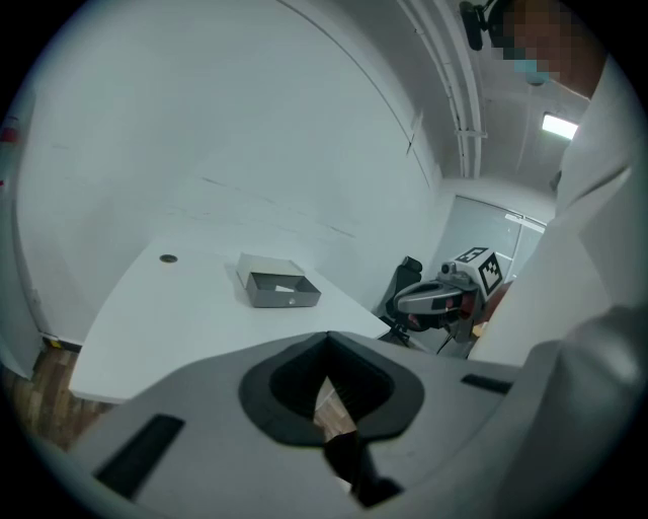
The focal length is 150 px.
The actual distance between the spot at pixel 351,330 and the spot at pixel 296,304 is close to 20.2 cm.
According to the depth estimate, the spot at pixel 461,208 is 182.9 cm from the camera.
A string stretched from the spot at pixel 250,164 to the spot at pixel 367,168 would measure 73.9 cm.
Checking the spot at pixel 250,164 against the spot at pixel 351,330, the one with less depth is the spot at pixel 351,330.
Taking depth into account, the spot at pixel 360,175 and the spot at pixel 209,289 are 101.1 cm apart.
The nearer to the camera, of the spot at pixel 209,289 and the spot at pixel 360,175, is the spot at pixel 209,289.
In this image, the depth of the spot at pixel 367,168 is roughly 92.9 cm.
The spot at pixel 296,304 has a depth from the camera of 47.8 cm.
